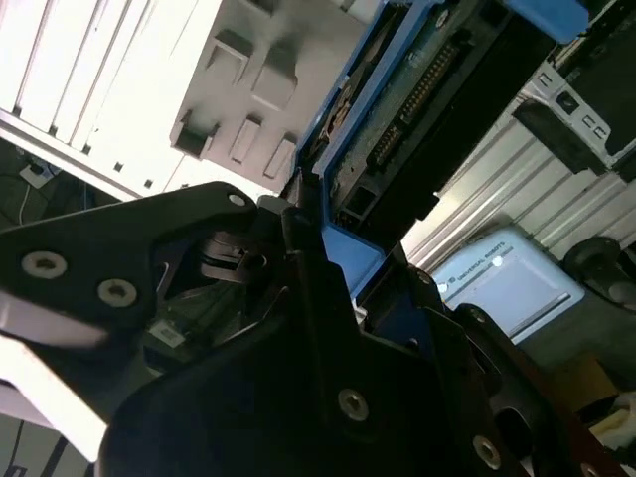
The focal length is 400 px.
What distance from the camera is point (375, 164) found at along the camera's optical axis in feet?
0.394

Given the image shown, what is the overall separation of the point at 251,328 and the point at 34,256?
4.0 centimetres

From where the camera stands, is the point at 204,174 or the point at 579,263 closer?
the point at 204,174

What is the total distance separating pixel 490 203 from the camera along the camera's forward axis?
0.536 m

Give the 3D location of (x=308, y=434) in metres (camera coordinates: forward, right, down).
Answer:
(0.062, -0.001, 0.031)

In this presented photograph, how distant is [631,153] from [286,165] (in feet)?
1.104

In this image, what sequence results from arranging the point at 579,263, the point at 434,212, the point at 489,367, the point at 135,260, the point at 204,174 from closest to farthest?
the point at 135,260 → the point at 489,367 → the point at 204,174 → the point at 434,212 → the point at 579,263

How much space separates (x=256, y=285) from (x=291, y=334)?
33 millimetres

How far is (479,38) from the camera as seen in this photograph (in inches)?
3.90

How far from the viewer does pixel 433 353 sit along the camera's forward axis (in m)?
0.089

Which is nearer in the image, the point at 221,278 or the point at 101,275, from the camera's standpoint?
the point at 101,275

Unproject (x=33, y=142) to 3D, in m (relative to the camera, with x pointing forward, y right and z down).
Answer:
(0.469, -0.340, -0.113)

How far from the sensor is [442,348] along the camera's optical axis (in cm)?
9.0

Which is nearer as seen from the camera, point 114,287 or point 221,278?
point 114,287

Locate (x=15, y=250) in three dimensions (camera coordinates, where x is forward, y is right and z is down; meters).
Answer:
(0.064, -0.050, 0.002)

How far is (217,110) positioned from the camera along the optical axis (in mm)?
446

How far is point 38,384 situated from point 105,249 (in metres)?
0.024

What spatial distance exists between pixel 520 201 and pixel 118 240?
562 mm

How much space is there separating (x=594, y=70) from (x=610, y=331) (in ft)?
6.422

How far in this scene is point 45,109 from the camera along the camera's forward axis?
449 mm

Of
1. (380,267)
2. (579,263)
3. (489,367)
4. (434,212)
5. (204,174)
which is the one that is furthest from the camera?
(579,263)

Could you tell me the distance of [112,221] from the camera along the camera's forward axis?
8.0 centimetres

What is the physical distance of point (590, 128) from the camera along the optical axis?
0.299 metres
